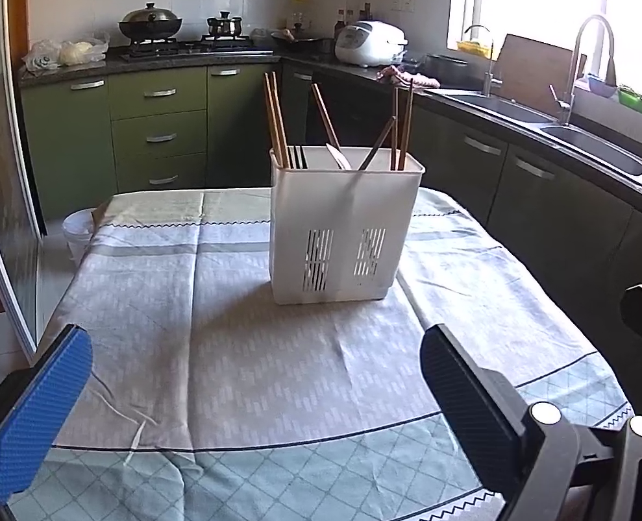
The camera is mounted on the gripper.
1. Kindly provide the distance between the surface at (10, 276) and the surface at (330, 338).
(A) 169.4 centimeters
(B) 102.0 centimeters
B
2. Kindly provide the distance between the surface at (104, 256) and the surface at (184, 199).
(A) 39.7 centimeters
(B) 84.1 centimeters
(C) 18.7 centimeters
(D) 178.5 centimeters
C
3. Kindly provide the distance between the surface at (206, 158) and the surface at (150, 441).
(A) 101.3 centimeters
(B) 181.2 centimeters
B
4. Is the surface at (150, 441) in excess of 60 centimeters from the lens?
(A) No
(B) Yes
A
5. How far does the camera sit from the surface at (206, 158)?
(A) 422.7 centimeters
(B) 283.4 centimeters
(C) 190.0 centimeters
C
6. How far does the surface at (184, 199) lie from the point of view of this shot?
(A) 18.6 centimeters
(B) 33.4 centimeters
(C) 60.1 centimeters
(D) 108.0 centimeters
C
